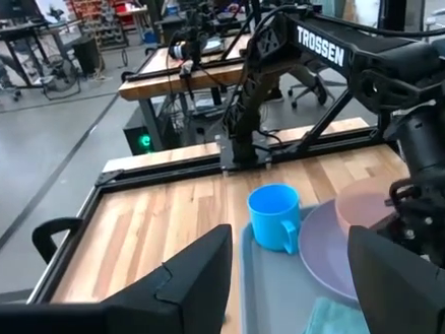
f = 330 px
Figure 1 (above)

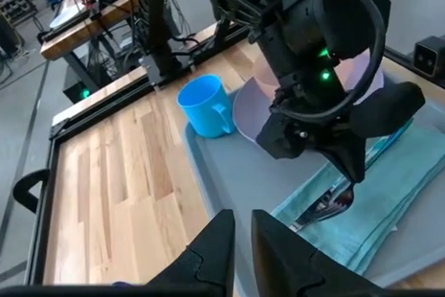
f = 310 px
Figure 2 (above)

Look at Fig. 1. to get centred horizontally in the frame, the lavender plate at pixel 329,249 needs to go left.
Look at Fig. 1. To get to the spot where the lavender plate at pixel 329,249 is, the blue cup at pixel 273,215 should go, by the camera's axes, 4 in right, 2 in down and 1 in forward.
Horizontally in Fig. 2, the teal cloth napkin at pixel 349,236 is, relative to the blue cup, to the right.
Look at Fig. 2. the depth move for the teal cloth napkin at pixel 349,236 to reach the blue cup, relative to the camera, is farther
